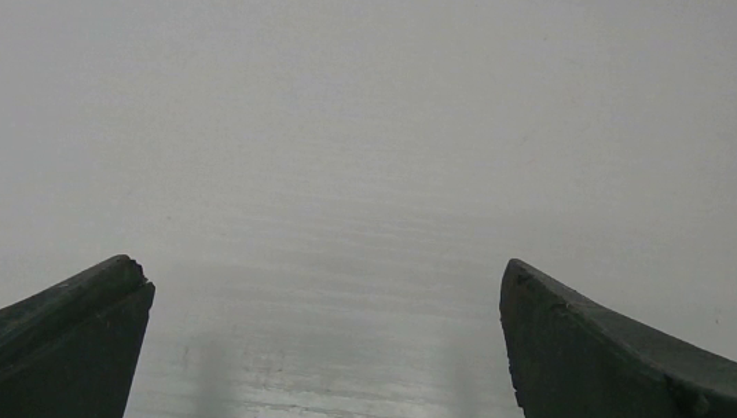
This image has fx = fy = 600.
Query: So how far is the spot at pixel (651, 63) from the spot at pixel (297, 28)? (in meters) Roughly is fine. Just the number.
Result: 0.15
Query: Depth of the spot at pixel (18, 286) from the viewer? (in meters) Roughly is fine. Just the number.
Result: 0.19
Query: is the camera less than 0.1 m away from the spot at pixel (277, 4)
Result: no
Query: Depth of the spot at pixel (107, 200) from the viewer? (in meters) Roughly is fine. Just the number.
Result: 0.21
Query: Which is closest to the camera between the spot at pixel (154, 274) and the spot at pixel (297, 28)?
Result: spot at pixel (154, 274)
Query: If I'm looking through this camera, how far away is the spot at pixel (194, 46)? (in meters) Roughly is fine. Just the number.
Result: 0.24
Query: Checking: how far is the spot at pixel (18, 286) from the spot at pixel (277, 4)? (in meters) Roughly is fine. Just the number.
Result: 0.15
